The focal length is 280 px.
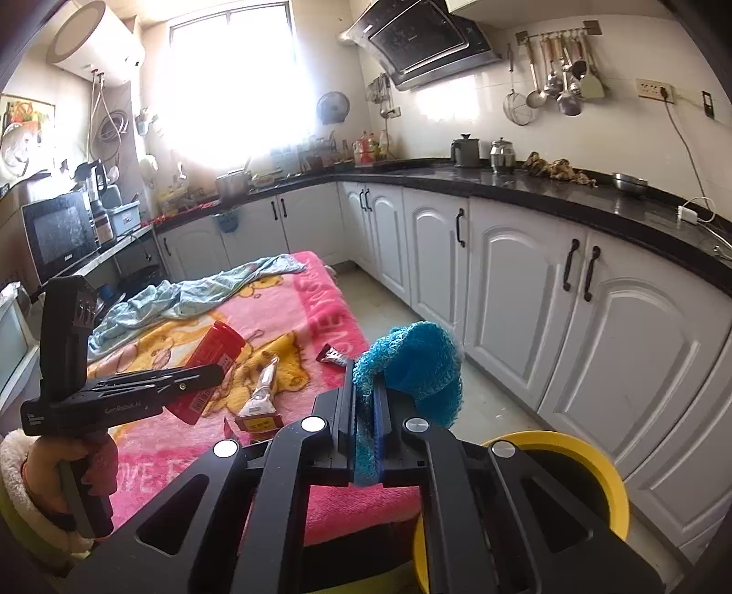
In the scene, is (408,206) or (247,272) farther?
(408,206)

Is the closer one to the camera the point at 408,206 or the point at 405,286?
the point at 408,206

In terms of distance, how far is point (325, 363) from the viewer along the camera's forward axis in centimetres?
41.4

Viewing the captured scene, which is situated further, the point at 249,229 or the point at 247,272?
the point at 249,229

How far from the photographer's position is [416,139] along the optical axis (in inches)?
66.59

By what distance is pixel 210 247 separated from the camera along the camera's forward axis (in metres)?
1.60

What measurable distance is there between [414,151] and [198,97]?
1798 millimetres

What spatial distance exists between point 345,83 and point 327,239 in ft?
4.84

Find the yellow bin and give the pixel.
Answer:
(594, 462)

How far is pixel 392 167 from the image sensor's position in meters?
1.36

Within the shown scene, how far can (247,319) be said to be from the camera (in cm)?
55.7

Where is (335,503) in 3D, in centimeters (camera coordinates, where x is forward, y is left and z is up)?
(22.0, 2.8, -19.7)

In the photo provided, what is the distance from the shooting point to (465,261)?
34.45 inches

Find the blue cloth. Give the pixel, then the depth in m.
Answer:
[411,365], 0.112 m

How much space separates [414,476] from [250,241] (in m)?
1.85

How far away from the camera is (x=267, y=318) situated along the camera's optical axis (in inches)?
21.76

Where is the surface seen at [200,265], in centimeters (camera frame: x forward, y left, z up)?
(161.4, 107.8, 22.9)

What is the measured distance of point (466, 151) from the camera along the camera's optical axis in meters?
1.18

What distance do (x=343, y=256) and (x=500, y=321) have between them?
1395 millimetres
